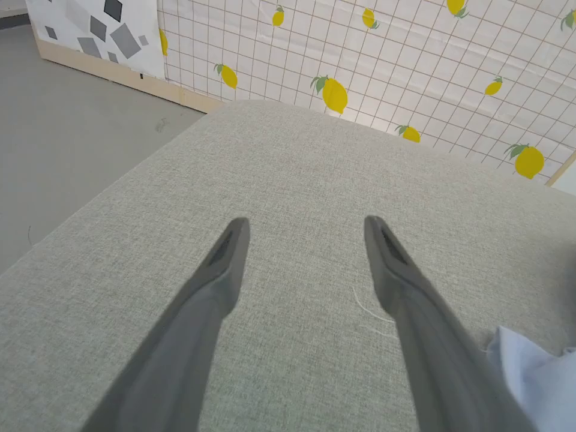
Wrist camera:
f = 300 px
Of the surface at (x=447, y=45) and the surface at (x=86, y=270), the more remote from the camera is the surface at (x=447, y=45).
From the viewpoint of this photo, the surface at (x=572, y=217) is 30.2 cm away.
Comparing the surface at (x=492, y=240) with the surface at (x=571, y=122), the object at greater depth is the surface at (x=571, y=122).
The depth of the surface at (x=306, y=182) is 25.9 cm.
